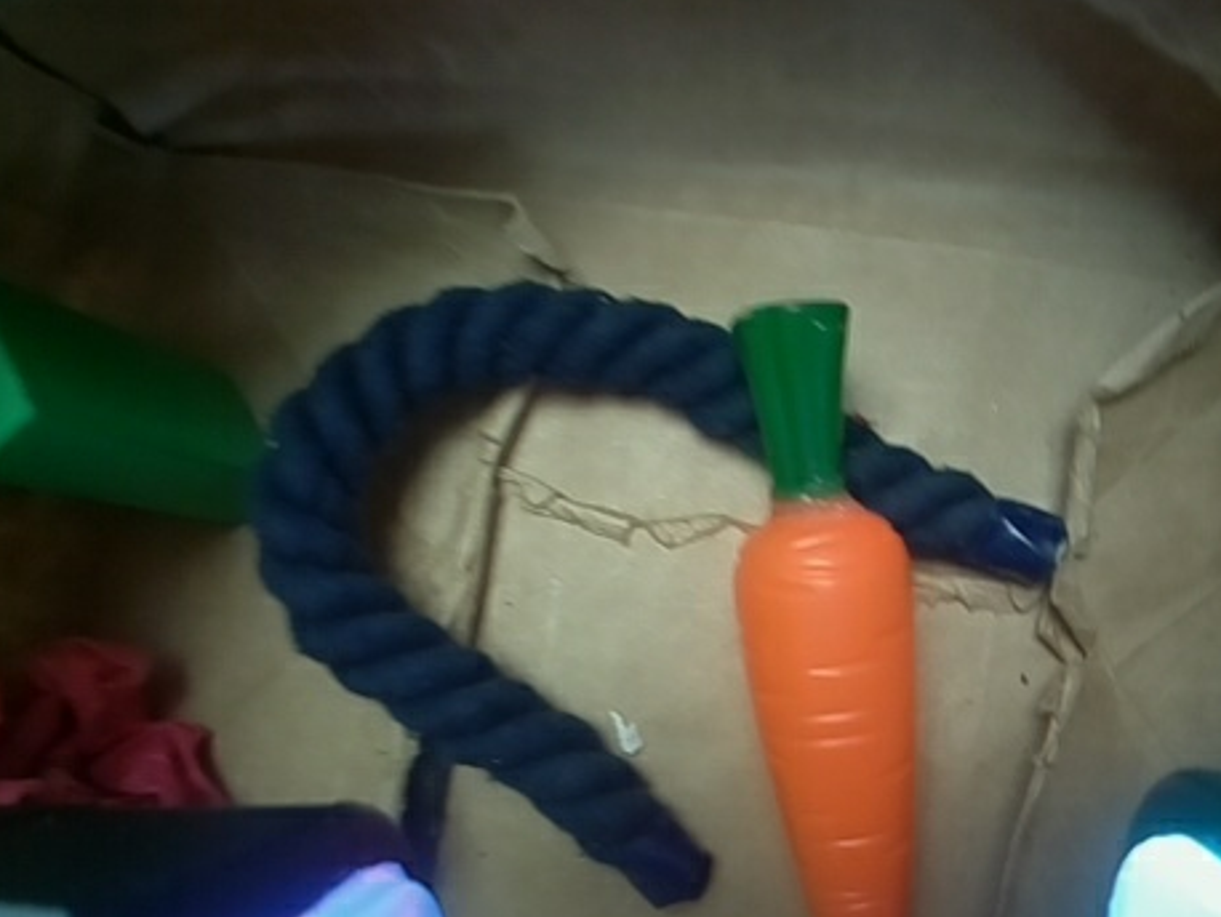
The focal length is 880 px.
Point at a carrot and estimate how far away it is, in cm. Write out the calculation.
Pixel: (825, 569)
Opposite edges: (747, 677), (913, 677)
Span in pixels = 913 − 747 = 166 px
True span ≈ 2.5 cm
Depth = focal length × true span ÷ span in pixels = 880 × 2.5 ÷ 166 = 13.3 cm
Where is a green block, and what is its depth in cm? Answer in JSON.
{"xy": [49, 401], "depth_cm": 11.3}
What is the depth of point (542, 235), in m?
0.17
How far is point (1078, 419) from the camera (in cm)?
15.9
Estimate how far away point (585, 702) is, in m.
0.16
